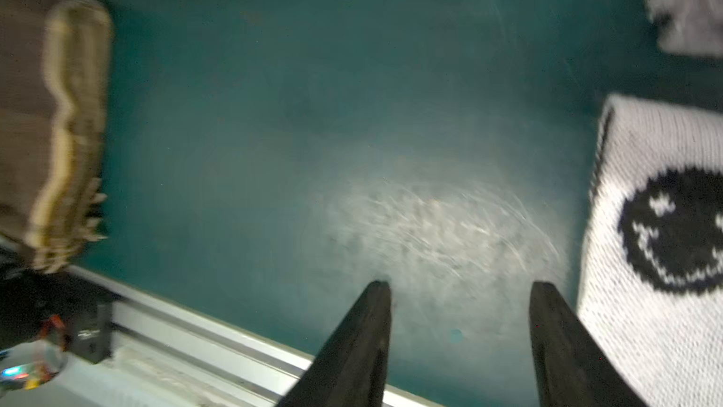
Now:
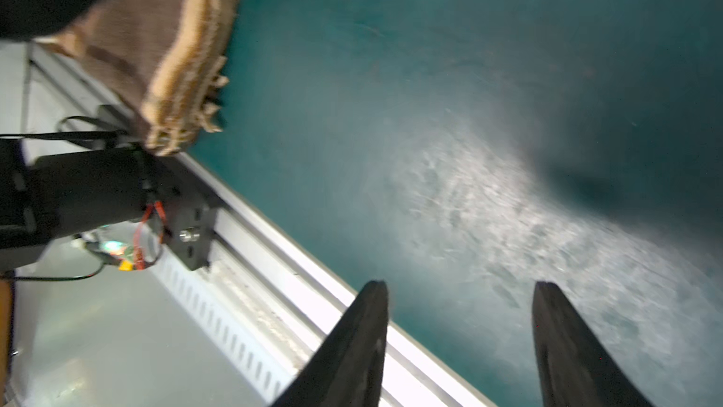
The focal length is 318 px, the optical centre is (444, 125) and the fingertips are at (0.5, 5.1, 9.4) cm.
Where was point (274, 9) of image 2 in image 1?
[135, 131]
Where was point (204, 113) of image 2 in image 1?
[86, 227]
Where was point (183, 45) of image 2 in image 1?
[57, 179]
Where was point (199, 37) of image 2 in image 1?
[71, 170]
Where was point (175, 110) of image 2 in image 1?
[58, 231]
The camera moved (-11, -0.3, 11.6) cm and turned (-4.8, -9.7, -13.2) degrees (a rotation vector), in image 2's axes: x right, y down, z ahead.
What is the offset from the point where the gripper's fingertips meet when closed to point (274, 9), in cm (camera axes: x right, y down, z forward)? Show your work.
Match in image 1: (135, 131)
Lens distortion: small
With the camera's turn undone = (135, 131) rotated by (4.8, 9.7, 13.2) degrees = (231, 49)
Parallax in x = 231 - 274 = -43 px
Pixels from centre = 231 - 444 = -213 px
Depth = (focal length × move right - pixels from centre × move ahead) / parallax = (318 × (-11) - (-213) × 11.6) / (-43) = (-3498 - (-2470.8)) / (-43) = -1027.2 / (-43) = 23.9 cm
Right of the camera ≈ -12.8 cm
Down from the camera ≈ -8.2 cm
Offset = (right, down, depth) - fingertips = (-12.8, -8.2, 23.9) - (0.5, 5.1, 9.4) = (-13.3, -13.3, 14.5) cm
If I closed now, would that point be between the fingertips? no
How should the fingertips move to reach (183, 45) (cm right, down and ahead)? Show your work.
Match in image 1: (57, 179)
Lens distortion: small, but non-square pixels can throw off triangulation
Estimated depth ≈ 22.9 cm
Right of the camera ≈ -18.9 cm
Down from the camera ≈ -5.4 cm
Offset = (right, down, depth) - fingertips = (-18.9, -5.4, 22.9) - (0.5, 5.1, 9.4) = (-19.4, -10.5, 13.5) cm
If I closed now, would that point be between the fingertips? no
